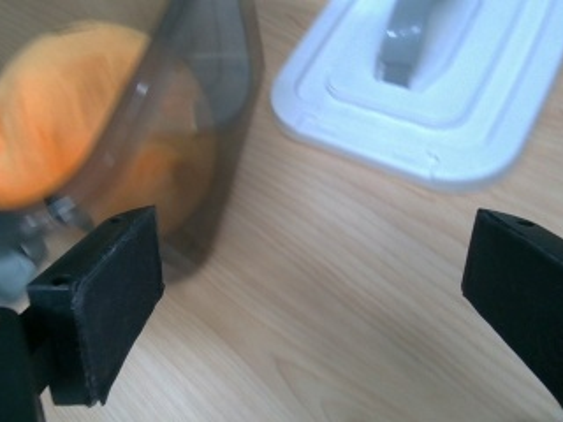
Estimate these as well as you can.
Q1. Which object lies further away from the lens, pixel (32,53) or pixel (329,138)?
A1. Pixel (329,138).

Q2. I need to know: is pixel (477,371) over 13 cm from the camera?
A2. Yes.

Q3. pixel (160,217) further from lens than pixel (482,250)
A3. Yes.

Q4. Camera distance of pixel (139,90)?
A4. 13.5 cm.

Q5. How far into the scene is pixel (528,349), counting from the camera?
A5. 8.0 cm.

